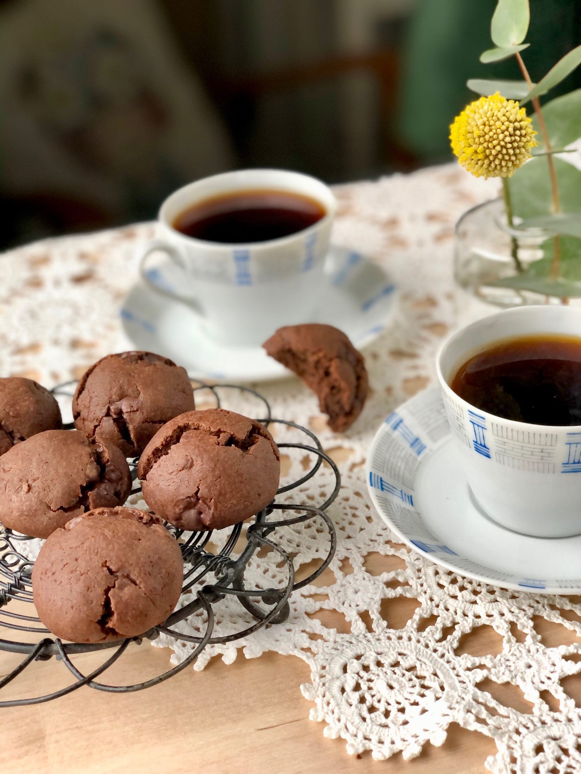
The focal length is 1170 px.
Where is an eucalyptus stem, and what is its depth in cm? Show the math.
Location: (550, 169)
Edge pixels: (517, 51), (558, 277)
Size in the image = √((558 − 517)² + (277 − 51)²) = 230 px
True size ≈ 10.4 cm
Depth = focal length × true size / size in the image = 1170 × 10.4 / 230 = 52.9 cm
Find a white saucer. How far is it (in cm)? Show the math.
Location: (211, 361)
Edge pixels: (130, 340), (395, 296)
Size in the image = √((395 − 130)² + (340 − 296)²) = 269 px
True size ≈ 14.4 cm
Depth = focal length × true size / size in the image = 1170 × 14.4 / 269 = 62.6 cm
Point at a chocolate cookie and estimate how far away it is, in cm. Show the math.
Location: (107, 576)
Edge pixels: (36, 605), (178, 546)
Size in the image = √((178 − 36)² + (605 − 546)²) = 154 px
True size ≈ 5.6 cm
Depth = focal length × true size / size in the image = 1170 × 5.6 / 154 = 42.5 cm
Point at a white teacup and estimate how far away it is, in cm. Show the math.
Location: (244, 268)
Edge pixels: (148, 284), (329, 239)
Size in the image = √((329 − 148)² + (284 − 239)²) = 187 px
True size ≈ 9.6 cm
Depth = focal length × true size / size in the image = 1170 × 9.6 / 187 = 60.1 cm
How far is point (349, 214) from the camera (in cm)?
72.3
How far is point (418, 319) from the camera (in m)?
0.625
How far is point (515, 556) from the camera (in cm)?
46.5
